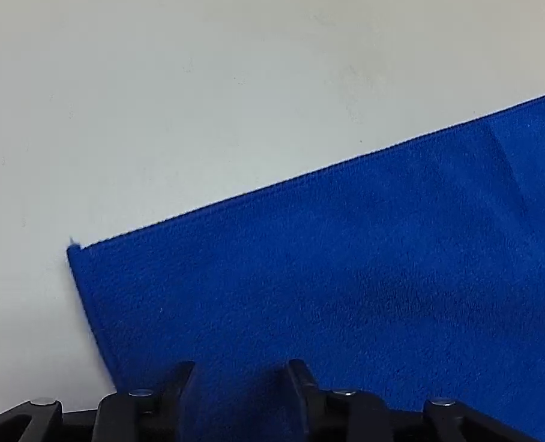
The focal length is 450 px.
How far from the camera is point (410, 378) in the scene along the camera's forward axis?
186 mm

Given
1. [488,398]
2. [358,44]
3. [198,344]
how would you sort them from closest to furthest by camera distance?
[198,344], [488,398], [358,44]

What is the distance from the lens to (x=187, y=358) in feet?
0.53

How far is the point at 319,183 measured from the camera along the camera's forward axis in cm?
20.6

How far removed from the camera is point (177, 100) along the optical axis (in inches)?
8.11

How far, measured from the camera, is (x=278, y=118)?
0.21 m

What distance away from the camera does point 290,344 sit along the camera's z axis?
17.6 centimetres

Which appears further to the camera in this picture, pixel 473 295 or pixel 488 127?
pixel 488 127

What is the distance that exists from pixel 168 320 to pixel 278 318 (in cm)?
4.4

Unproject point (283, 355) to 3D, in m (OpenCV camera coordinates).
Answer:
(0.005, 0.053, 0.173)

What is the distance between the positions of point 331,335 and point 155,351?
0.07m

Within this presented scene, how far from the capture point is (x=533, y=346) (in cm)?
20.7

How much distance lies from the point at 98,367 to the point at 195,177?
90 mm

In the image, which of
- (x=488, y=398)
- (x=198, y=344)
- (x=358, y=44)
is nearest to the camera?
(x=198, y=344)

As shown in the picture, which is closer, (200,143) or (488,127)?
(200,143)

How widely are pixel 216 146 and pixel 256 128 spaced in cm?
2.2

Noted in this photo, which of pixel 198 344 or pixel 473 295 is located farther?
pixel 473 295

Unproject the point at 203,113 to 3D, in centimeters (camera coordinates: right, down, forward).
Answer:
(-3.2, -5.1, 20.6)

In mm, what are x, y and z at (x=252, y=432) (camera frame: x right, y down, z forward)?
(-7, 79, 157)

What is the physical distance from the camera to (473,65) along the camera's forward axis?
261mm

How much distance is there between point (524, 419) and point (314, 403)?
0.539ft

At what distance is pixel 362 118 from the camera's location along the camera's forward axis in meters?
0.23

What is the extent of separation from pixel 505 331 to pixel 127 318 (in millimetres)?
181
